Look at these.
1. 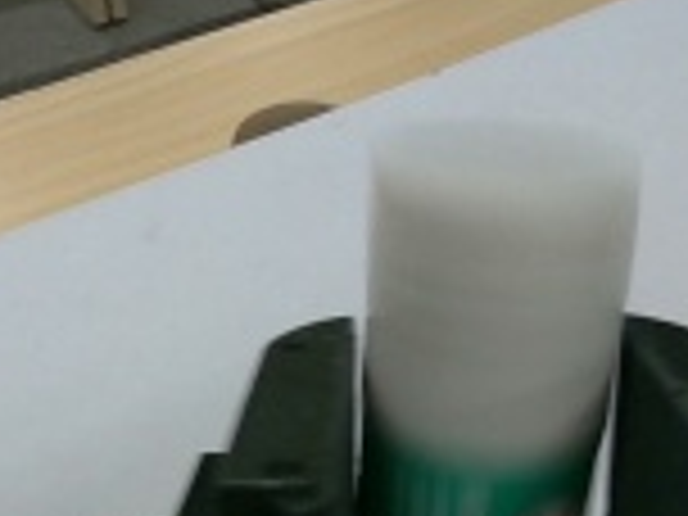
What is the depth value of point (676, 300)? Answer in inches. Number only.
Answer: 10.9
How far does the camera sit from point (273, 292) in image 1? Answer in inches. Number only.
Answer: 11.0
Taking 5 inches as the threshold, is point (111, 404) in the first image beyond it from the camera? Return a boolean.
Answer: true
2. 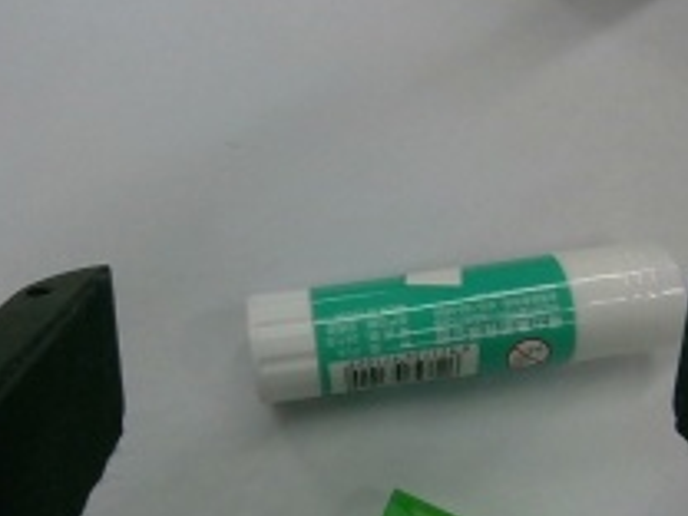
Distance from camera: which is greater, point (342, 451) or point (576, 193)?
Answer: point (576, 193)
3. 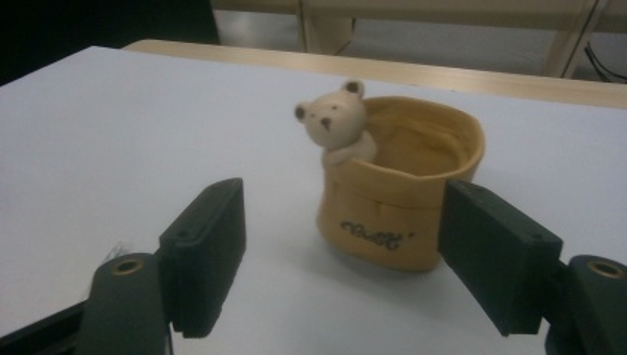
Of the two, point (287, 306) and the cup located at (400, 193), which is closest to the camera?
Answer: cup located at (400, 193)
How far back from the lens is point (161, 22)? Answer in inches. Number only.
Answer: 41.8
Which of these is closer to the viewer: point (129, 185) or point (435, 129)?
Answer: point (435, 129)
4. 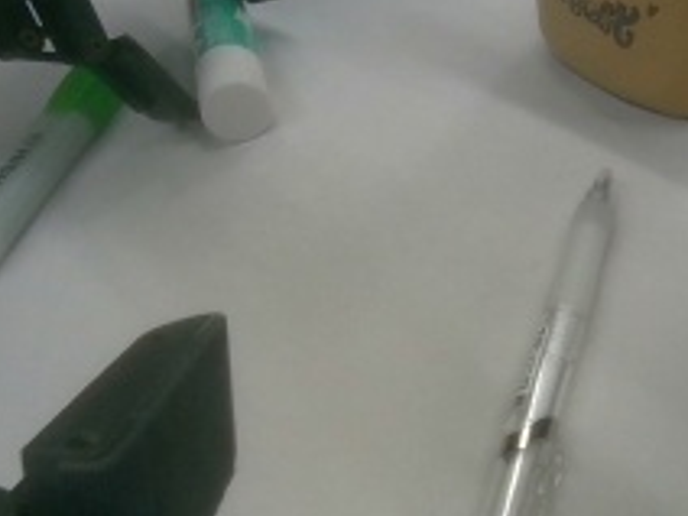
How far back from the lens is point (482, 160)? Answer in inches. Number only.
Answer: 9.1
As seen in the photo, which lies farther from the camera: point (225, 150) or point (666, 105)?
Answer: point (225, 150)
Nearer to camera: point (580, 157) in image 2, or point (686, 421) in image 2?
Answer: point (686, 421) in image 2
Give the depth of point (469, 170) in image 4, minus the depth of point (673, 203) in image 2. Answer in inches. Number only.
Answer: 1.4
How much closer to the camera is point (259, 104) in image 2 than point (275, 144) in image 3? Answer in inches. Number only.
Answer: 3.2
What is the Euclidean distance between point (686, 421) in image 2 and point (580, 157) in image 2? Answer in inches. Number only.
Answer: 4.6
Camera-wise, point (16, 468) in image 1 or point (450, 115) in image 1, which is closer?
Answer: point (16, 468) in image 1
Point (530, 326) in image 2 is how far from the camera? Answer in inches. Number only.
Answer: 6.2
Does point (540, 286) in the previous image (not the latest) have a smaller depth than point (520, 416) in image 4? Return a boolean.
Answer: true
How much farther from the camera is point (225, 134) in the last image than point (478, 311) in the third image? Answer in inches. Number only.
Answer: 4.0
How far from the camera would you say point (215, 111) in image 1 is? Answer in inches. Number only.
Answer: 15.0
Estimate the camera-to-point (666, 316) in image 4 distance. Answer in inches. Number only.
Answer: 7.0
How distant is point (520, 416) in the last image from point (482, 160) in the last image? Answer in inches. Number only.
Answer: 3.9
